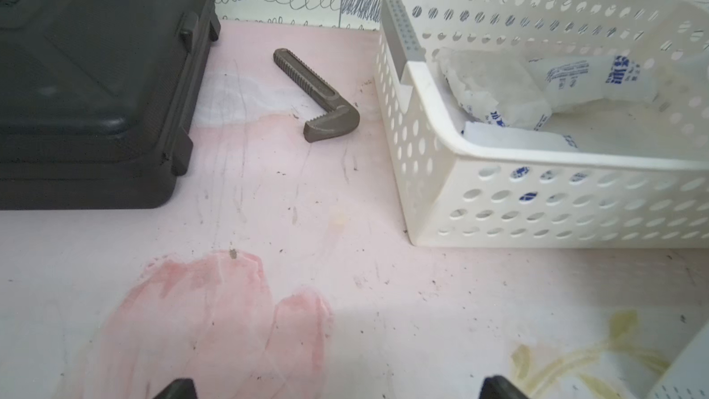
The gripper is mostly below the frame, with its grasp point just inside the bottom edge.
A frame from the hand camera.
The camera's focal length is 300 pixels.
(1) to point at the white perforated basket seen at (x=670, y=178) how must the gripper move in left right and up down
(in inches) Roughly is fine. Reply in plain English.
Solution: Move 6 in right and 2 in up to align with the white perforated basket.
(2) to point at the black case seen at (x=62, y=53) how must the gripper move in left right and up down
(in inches) Roughly is fine. Reply in plain English.
Solution: Move 6 in left and 4 in up to align with the black case.
(3) What's the along-axis gap between the gripper tips and the white perforated basket in inches? Roughly is fine. Reply in plain English.
Solution: Still 3 in.
(4) Forward distance along the tool axis, fingertips to the black case in inches? Roughly is fine. Reply in plain English.
Solution: That'd be 4 in.
